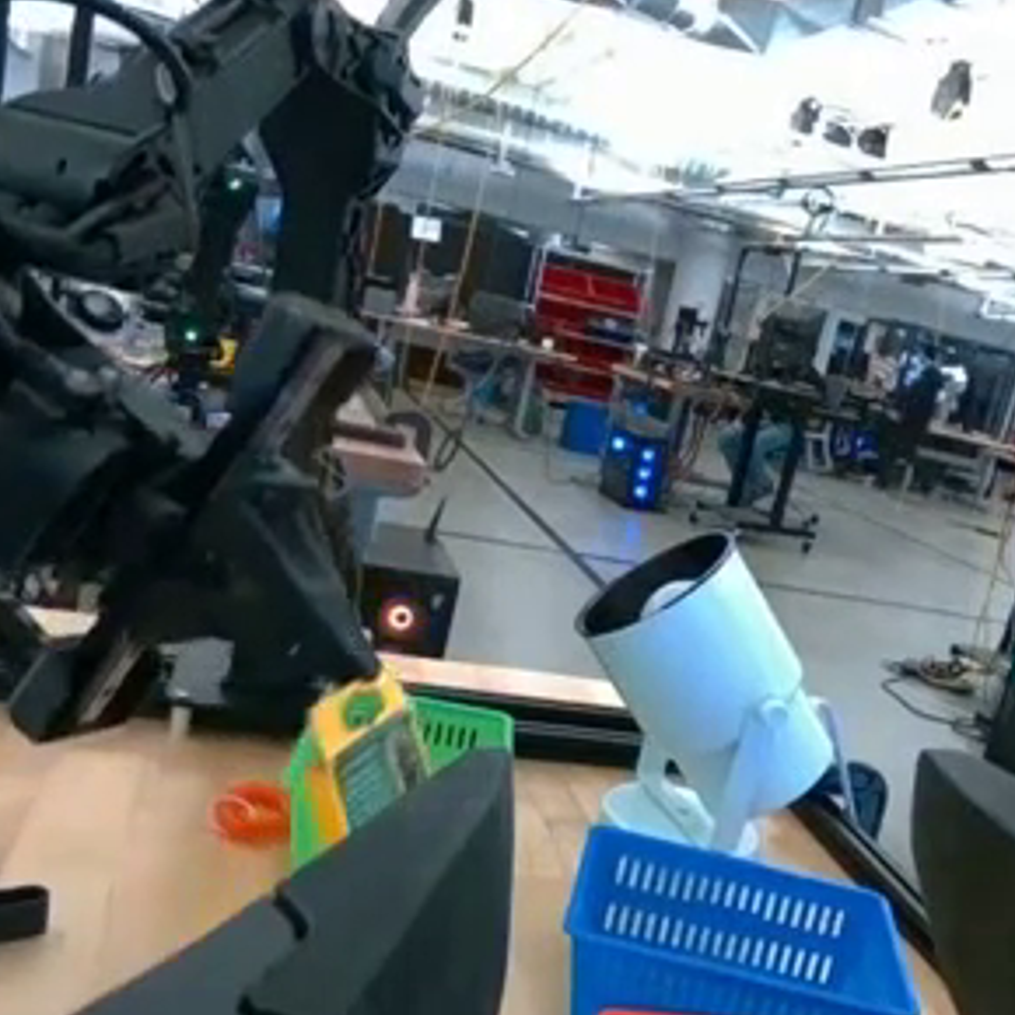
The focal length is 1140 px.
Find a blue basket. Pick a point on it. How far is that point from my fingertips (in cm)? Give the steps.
Where the fingertips would meet: at (732, 798), depth ≈ 10.9 cm
Blue basket: at (684, 904), depth ≈ 57.3 cm
Ahead = object depth - fingertip depth = 57.3 - 10.9 = 46.4 cm
Right of the fingertips ≈ 2.1 cm
Down from the fingertips ≈ 13.2 cm
Distance = sqrt(ahead^2 + right^2 + down^2) = sqrt(46.4^2 + 2.1^2 + 13.2^2) = 48.3 cm
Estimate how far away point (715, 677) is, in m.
0.648
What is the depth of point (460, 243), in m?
5.006
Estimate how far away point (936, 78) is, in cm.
491.4
